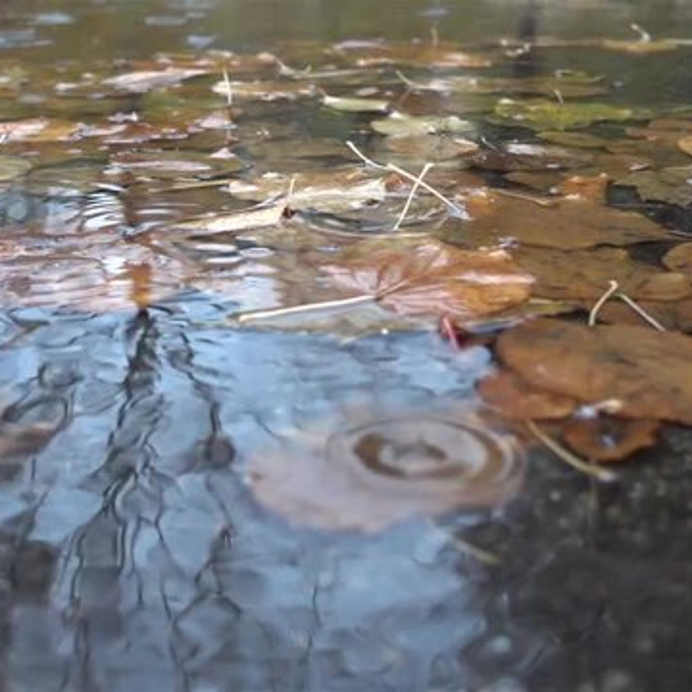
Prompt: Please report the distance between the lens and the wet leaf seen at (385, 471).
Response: Somewhere near 44 cm.

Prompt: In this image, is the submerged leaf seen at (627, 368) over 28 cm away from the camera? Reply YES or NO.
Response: YES

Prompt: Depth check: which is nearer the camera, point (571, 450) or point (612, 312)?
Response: Point (571, 450).

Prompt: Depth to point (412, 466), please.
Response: Close to 44 cm.

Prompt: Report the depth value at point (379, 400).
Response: Looks like 48 cm.

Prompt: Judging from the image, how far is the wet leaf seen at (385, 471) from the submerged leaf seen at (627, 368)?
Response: Roughly 9 cm in a straight line.

